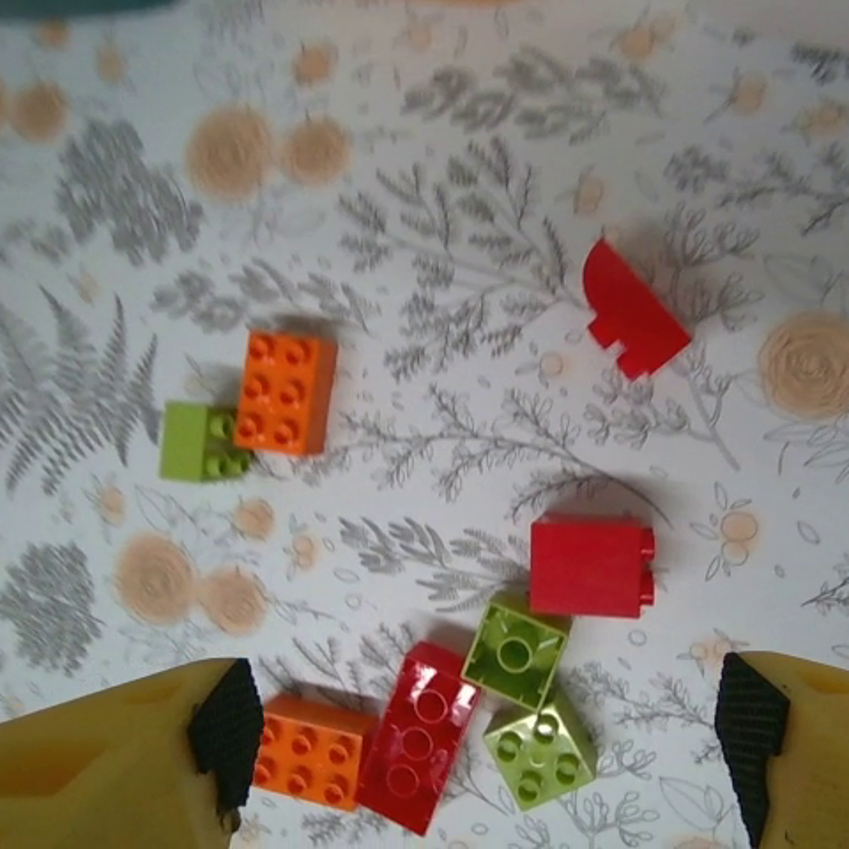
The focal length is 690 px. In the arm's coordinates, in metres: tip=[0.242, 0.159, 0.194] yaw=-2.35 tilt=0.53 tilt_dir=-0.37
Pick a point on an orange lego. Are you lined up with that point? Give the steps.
Orange lego: at (289, 372)
Spot straight below the gripper: (583, 544)
Offset right in the picture ≈ -0.116 m
Offset up in the picture ≈ 0.066 m
Picture right, in the arm's axes = (cos(yaw), sin(yaw)) = (cos(-2.35), sin(-2.35)) = (-0.703, -0.711)
Picture up, in the arm's axes = (-sin(yaw), cos(yaw)) = (0.711, -0.703)
Move = offset right · picture right + offset up · picture up = -0.116 · (-0.703, -0.711) + 0.066 · (0.711, -0.703) = (0.128, 0.036) m
Goal = tip + move = (0.242, 0.159) + (0.128, 0.036) = (0.370, 0.195) m
Distance to move = √(0.128² + 0.036²) = 0.133 m
Lined up (within 0.02 m)? 0.133 ≥ 0.02, so no
